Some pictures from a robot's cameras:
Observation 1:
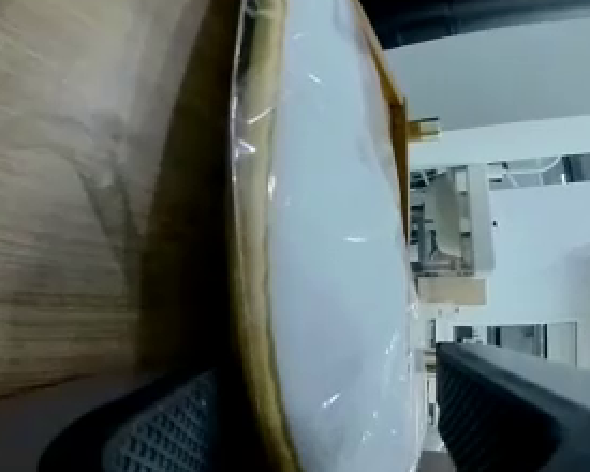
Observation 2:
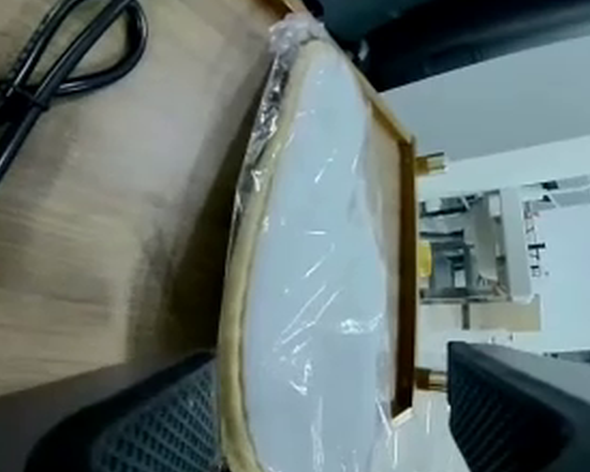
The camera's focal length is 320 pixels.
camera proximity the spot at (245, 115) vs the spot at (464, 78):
spot at (245, 115)
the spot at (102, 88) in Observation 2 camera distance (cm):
11.4
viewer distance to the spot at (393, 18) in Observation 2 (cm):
67.7
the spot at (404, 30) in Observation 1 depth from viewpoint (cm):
79.5
